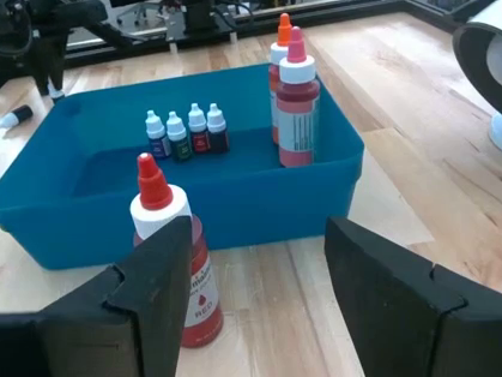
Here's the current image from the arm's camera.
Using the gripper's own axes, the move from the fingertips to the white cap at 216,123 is 1.4 cm to the left, 3.9 cm down and 26.3 cm forward.
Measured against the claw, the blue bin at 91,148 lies left.
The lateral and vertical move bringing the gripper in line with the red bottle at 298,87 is 5.0 cm to the right and 0.5 cm up.
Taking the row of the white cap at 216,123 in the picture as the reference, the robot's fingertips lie below it.
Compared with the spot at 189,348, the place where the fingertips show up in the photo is higher.
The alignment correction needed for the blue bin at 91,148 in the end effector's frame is 14.8 cm to the left and 7.7 cm down.
